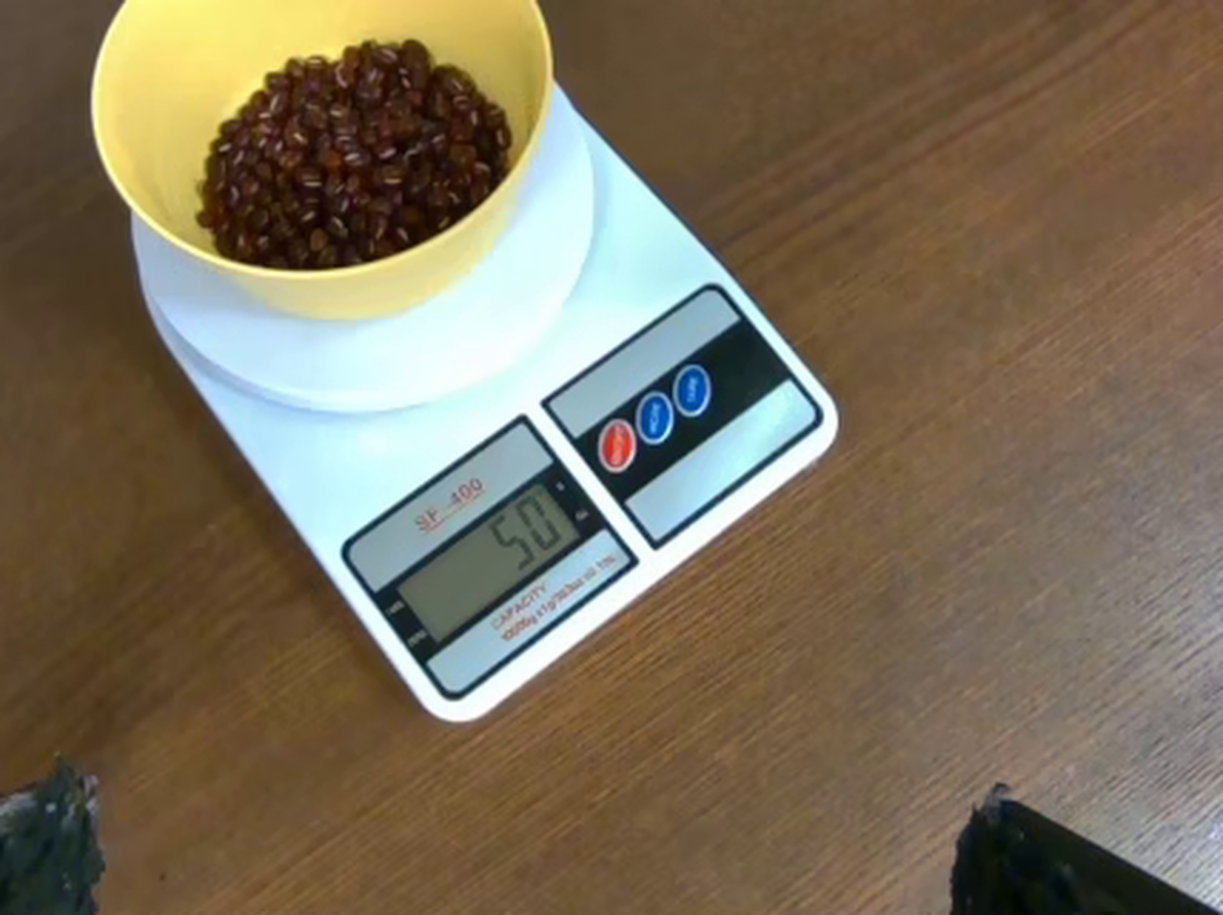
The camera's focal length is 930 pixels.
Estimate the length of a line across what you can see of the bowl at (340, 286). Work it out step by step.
Actual size ≈ 11.4 cm
Edge pixels: (104, 159), (528, 159)
Size in the image = 528 - 104 = 424 px
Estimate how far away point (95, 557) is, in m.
0.293
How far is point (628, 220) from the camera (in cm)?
29.4
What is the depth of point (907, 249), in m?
0.314
